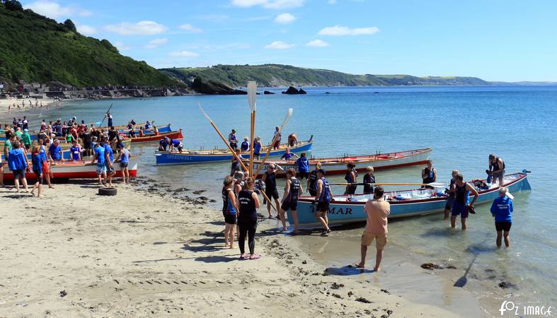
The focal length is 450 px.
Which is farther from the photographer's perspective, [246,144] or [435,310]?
[246,144]

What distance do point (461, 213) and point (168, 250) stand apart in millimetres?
7760

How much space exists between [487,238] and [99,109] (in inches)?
3046

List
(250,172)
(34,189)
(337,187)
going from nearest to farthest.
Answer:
(250,172)
(34,189)
(337,187)

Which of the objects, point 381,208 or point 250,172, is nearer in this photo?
point 381,208

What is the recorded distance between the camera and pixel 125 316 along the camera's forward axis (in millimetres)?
6516

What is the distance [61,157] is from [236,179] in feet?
41.3

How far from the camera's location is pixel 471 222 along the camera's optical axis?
1328cm

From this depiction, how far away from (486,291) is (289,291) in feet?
12.6

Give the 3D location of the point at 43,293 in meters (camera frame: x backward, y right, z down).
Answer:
(-7.09, -3.70, 2.12)

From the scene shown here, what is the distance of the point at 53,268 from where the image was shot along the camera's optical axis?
26.6ft

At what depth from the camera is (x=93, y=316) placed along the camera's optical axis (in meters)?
6.45

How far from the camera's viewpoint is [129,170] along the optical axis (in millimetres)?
18922

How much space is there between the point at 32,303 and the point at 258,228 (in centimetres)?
639

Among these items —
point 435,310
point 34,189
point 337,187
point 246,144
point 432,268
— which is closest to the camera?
point 435,310

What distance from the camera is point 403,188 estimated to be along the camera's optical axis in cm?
1873

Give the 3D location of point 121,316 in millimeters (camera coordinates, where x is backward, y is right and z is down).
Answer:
(-6531, -2278, 2283)

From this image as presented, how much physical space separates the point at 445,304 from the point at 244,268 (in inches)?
146

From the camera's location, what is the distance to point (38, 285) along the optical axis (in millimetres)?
7383

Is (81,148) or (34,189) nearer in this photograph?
(34,189)

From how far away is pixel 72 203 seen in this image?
13.6 meters

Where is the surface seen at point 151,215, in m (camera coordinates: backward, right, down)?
(-12.87, -3.62, 1.63)

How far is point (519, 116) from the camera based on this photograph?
64.9 meters
